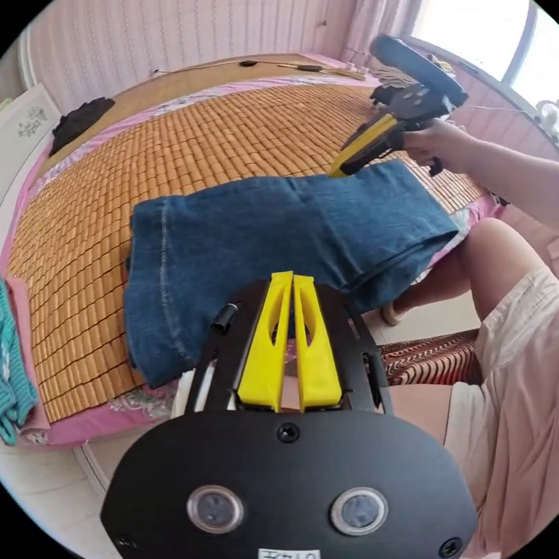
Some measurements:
Of the point at (156, 127) and the point at (419, 411), the more distant from the viewpoint is the point at (156, 127).
The estimated depth of the point at (351, 185) from the camera is 42 centimeters.
The distance between the lens and the point at (319, 91) is 73 centimeters.
The distance between the lens and the point at (174, 179) is 46 centimeters.
The real-world distance between the point at (156, 127) and the point at (319, 91) is approximately 78 centimeters.
From the look of it, the point at (225, 171) is 47 centimeters from the camera.
